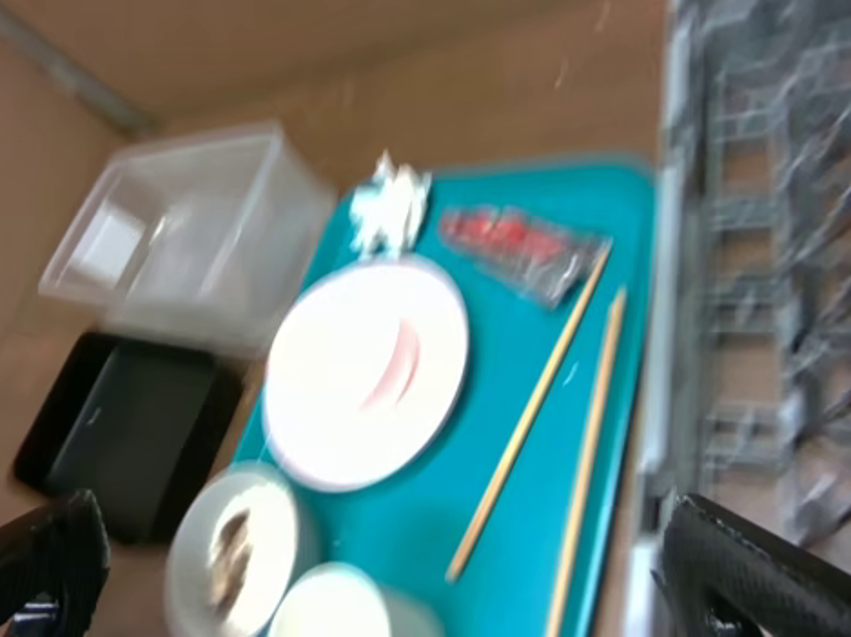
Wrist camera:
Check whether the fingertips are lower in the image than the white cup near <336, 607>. no
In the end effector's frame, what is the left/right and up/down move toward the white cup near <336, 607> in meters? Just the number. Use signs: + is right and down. (-0.024, 0.199)
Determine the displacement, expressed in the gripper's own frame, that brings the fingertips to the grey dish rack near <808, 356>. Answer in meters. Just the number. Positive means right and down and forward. (0.222, 0.079, 0.198)
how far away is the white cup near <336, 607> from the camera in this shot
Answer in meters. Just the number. 0.307
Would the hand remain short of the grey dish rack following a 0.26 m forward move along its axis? no
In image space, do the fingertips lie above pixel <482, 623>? yes
